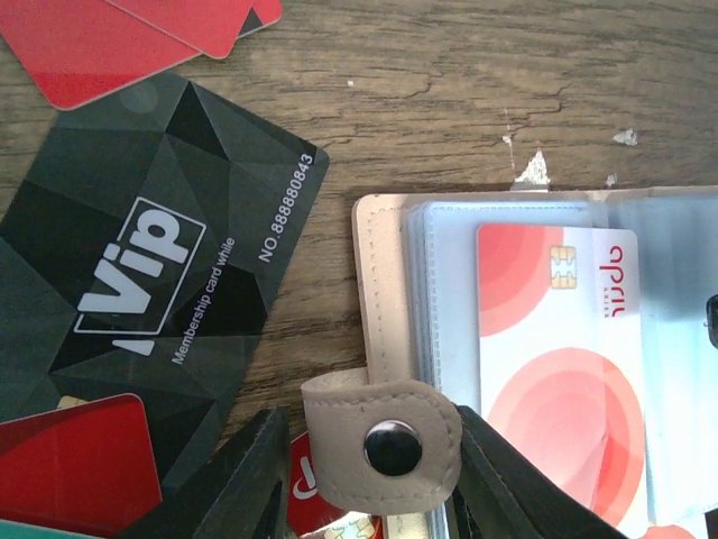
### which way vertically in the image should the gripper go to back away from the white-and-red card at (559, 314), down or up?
Down

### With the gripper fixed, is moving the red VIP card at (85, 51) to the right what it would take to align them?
Yes

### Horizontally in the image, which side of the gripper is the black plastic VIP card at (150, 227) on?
Left

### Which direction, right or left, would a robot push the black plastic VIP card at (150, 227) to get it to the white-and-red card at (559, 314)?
Right

